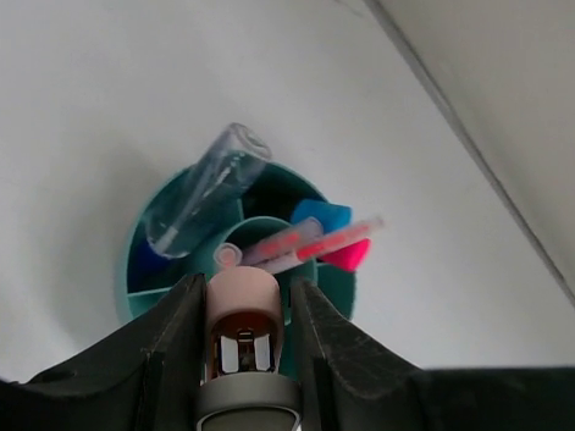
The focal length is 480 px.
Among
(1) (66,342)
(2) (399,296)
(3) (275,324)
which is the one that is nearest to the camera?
(3) (275,324)

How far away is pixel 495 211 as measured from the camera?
1.687 feet

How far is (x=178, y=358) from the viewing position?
3.58 inches

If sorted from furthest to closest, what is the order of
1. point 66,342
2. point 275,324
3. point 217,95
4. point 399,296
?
point 399,296 → point 217,95 → point 66,342 → point 275,324

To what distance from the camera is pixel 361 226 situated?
25.0cm

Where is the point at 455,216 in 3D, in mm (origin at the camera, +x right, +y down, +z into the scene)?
(170, 2, 489)

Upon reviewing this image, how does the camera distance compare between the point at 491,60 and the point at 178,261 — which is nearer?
the point at 178,261

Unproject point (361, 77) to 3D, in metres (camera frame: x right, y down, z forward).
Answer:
(0.072, -0.134, 0.473)

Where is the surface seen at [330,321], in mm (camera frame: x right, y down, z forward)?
(9, 22, 100)

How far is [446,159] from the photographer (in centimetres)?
49.9

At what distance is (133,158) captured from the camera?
14.18 inches

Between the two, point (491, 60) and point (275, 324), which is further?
point (491, 60)

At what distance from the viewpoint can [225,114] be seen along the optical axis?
0.401 metres

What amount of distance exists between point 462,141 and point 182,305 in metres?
0.467

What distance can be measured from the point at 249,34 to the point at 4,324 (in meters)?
0.304

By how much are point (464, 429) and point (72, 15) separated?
16.16 inches

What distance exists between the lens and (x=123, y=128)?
14.23 inches

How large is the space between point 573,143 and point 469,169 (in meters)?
0.096

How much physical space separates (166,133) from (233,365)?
0.946ft

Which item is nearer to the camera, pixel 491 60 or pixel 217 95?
pixel 217 95

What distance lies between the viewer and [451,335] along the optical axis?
457 millimetres

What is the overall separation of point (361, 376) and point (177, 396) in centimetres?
3.8

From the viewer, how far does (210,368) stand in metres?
0.123
